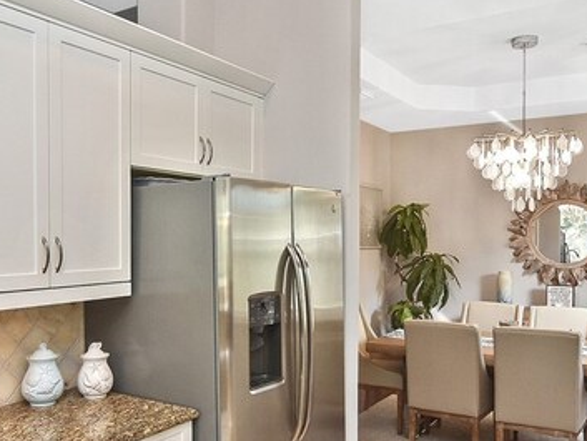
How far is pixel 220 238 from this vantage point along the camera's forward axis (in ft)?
6.74

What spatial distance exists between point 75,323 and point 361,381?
279cm

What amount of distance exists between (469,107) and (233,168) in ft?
12.3

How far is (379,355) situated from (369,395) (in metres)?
0.97

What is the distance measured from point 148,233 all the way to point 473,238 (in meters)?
4.77

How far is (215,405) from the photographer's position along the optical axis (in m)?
2.07

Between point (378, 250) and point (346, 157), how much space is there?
3596 millimetres

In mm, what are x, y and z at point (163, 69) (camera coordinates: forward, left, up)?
(2389, 532, 614)

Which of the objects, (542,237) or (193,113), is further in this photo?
(542,237)

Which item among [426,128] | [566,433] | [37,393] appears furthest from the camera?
[426,128]

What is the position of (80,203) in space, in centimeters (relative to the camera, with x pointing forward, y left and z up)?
(202, 75, 6)

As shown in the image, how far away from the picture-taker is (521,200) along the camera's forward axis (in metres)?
5.27

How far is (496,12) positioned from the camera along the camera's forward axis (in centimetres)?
376

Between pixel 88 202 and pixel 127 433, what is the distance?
31.9 inches

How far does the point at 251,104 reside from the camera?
2.95m

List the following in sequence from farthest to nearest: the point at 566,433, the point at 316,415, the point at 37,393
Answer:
1. the point at 566,433
2. the point at 316,415
3. the point at 37,393

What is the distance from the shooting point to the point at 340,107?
2846mm

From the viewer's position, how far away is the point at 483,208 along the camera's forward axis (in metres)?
6.29

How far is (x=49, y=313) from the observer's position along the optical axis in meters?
2.30

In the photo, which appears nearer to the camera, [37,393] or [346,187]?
[37,393]

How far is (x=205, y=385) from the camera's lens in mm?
2089

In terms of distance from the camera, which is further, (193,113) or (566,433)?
(566,433)

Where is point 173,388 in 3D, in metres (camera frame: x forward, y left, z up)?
(2.17, 0.46, -0.64)
